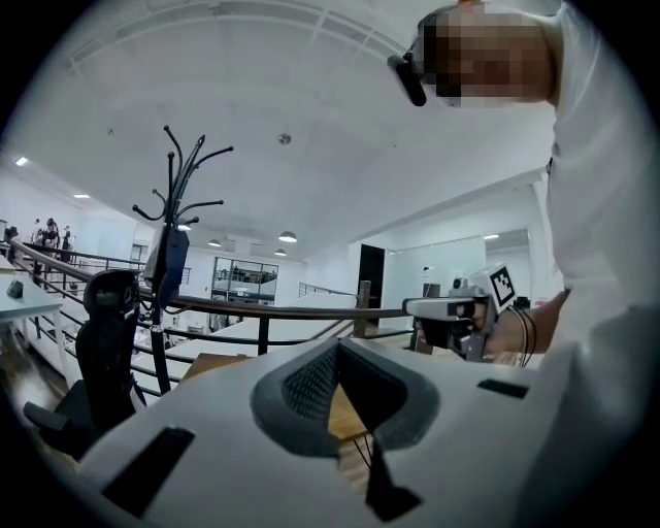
Quick one: depth of the spot at pixel (323,139)?
A. 132 centimetres B. 229 centimetres
B. 229 centimetres

Less than 1000 centimetres between the lens and the spot at pixel (252,244)?
A. Yes B. No
A. Yes

What's the z-distance of the spot at pixel (392,297) from the camera?
A. 441 centimetres B. 303 centimetres
A. 441 centimetres

Estimate the real-world distance between the spot at pixel (323,139) and the spot at pixel (434,263).
A. 362 centimetres B. 754 centimetres
A. 362 centimetres

the depth at the spot at pixel (269,153)?
A. 127 centimetres B. 259 centimetres
B. 259 centimetres

How far is the spot at pixel (359,193) from me, looking through this camera?
A. 313 centimetres B. 181 centimetres
A. 313 centimetres

